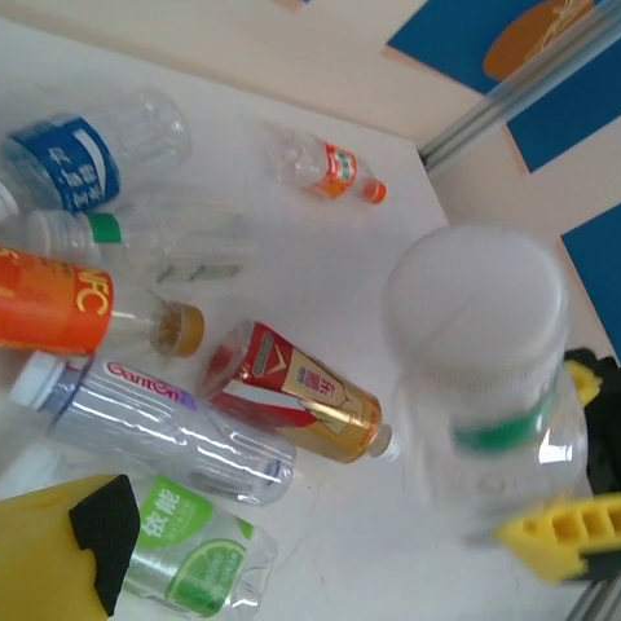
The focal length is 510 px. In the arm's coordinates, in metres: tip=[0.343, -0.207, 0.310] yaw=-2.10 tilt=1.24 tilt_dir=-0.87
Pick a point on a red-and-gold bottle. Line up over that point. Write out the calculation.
Red-and-gold bottle: pixel (294, 395)
Spot straight below the gripper: below the picture
Error right in the picture ≈ 0.119 m
Error up in the picture ≈ 0.149 m
Picture right, in the arm's axes = (cos(yaw), sin(yaw)) = (cos(-2.10), sin(-2.10)) = (-0.505, -0.863)
Picture up, in the arm's axes = (-sin(yaw), cos(yaw)) = (0.863, -0.505)
Move = error right × picture right + error up × picture up = 0.119 × (-0.505, -0.863) + 0.149 × (0.863, -0.505) = (0.068, -0.178) m
New position = tip + move = (0.343, -0.207) + (0.068, -0.178) = (0.411, -0.385) m
Distance to move = √(0.068² + (-0.178)²) = 0.191 m
Already lined up (within 0.02 m)? 0.191 ≥ 0.02, so no
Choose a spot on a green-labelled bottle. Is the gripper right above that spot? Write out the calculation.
Green-labelled bottle: pixel (190, 563)
Spot straight below the gripper: below the picture
Error right in the picture ≈ 0.068 m
Error up in the picture ≈ 0.030 m
Picture right, in the arm's axes = (cos(yaw), sin(yaw)) = (cos(-2.10), sin(-2.10)) = (-0.505, -0.863)
Picture up, in the arm's axes = (-sin(yaw), cos(yaw)) = (0.863, -0.505)
Move = error right × picture right + error up × picture up = 0.068 × (-0.505, -0.863) + 0.030 × (0.863, -0.505) = (-0.008, -0.074) m
New position = tip + move = (0.343, -0.207) + (-0.008, -0.074) = (0.335, -0.281) m
Distance to move = √((-0.008)² + (-0.074)²) = 0.074 m
Lined up (within 0.02 m)? 0.074 ≥ 0.02, so no
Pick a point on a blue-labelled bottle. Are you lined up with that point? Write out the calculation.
Blue-labelled bottle: pixel (74, 155)
Spot straight below the gripper: below the picture
Error right in the picture ≈ -0.075 m
Error up in the picture ≈ 0.256 m
Picture right, in the arm's axes = (cos(yaw), sin(yaw)) = (cos(-2.10), sin(-2.10)) = (-0.505, -0.863)
Picture up, in the arm's axes = (-sin(yaw), cos(yaw)) = (0.863, -0.505)
Move = error right × picture right + error up × picture up = -0.075 × (-0.505, -0.863) + 0.256 × (0.863, -0.505) = (0.259, -0.065) m
New position = tip + move = (0.343, -0.207) + (0.259, -0.065) = (0.602, -0.272) m
Distance to move = √(0.259² + (-0.065)²) = 0.267 m
Lined up (within 0.02 m)? 0.267 ≥ 0.02, so no
